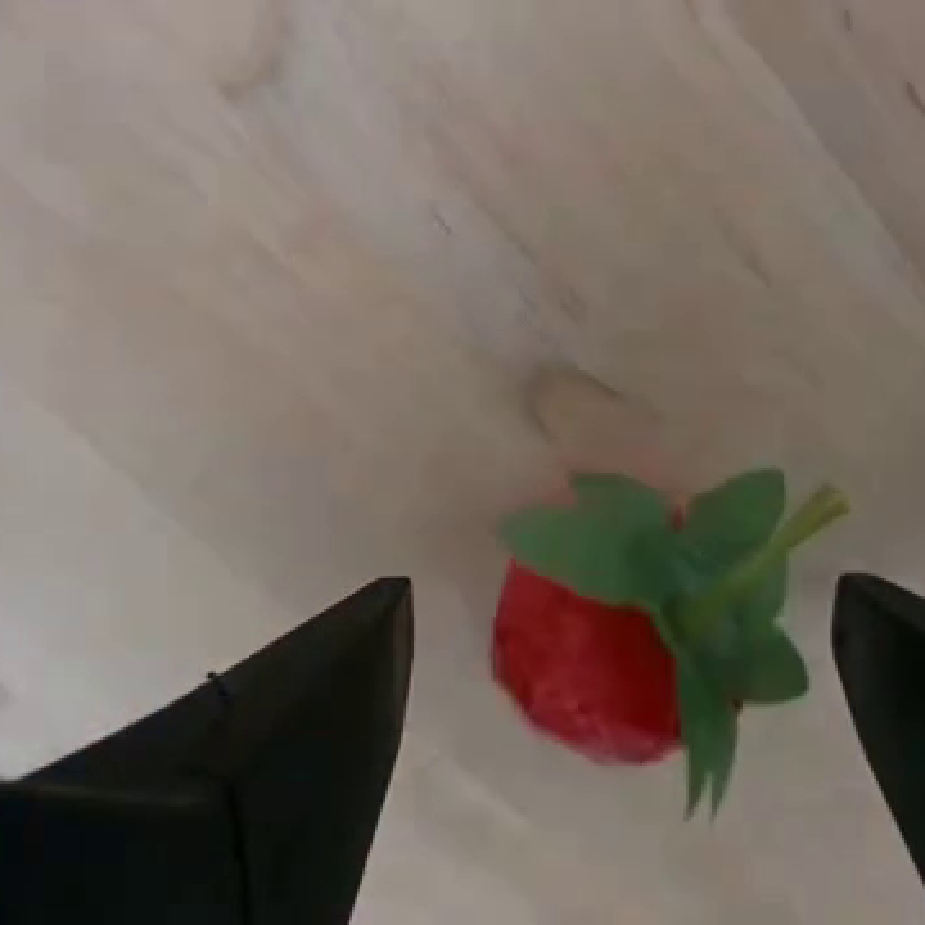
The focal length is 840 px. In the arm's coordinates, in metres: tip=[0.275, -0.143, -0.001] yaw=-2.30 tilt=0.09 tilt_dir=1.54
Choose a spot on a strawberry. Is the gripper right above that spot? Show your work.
Strawberry: at (620, 638)
Spot straight below the gripper: (621, 606)
Offset right in the picture ~ 0.000 m
Offset up in the picture ~ 0.008 m (measured parallel to the ground, though from here the point appears below the landing spot)
Picture right, in the arm's axes = (cos(yaw), sin(yaw)) = (cos(-2.30), sin(-2.30)) = (-0.666, -0.746)
Picture up, in the arm's axes = (-sin(yaw), cos(yaw)) = (0.746, -0.666)
Move = offset right * picture right + offset up * picture up = 0.000 * (-0.666, -0.746) + 0.008 * (0.746, -0.666) = (0.006, -0.005) m
Goal = tip + move = (0.275, -0.143) + (0.006, -0.005) = (0.281, -0.148) m
Length of the move = sqrt(0.006**2 + (-0.005)**2) = 0.008 m
Lined up (within 0.02 m)? 0.008 < 0.02, so yes
